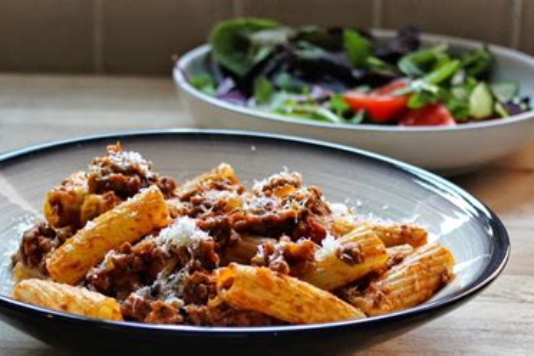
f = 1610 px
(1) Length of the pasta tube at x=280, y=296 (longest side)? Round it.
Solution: 2 inches
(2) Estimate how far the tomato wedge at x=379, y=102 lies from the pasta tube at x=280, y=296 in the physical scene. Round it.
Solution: 13 inches
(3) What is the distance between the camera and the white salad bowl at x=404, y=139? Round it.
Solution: 31 inches
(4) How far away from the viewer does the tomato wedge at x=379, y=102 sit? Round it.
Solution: 34 inches
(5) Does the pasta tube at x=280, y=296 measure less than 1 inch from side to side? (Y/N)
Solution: Y
